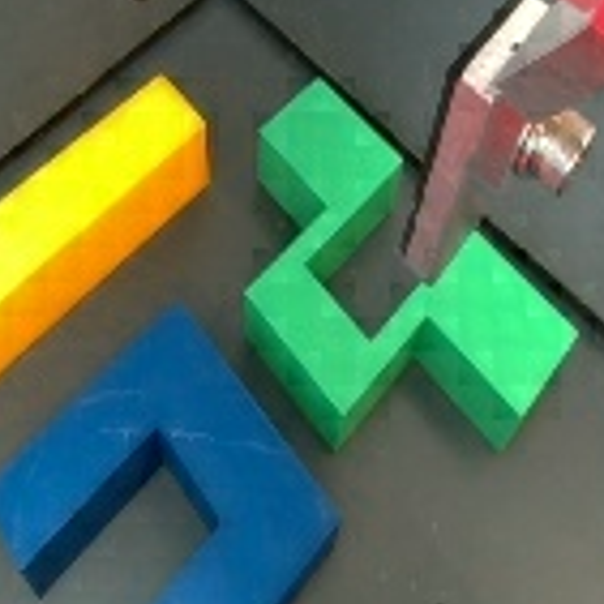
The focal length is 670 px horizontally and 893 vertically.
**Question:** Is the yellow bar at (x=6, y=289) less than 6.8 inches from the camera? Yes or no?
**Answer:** No

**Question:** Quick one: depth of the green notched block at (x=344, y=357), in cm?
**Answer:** It's roughly 29.4 centimeters from the lens.

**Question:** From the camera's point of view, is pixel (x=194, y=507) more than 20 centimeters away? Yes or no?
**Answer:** Yes

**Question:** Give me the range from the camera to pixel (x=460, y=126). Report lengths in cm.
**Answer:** Depth: 11.4 centimeters.

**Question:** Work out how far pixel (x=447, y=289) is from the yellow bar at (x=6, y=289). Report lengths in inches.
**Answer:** roughly 7.7 inches

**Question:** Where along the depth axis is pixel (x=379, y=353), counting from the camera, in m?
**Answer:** Looks like 0.296 meters.

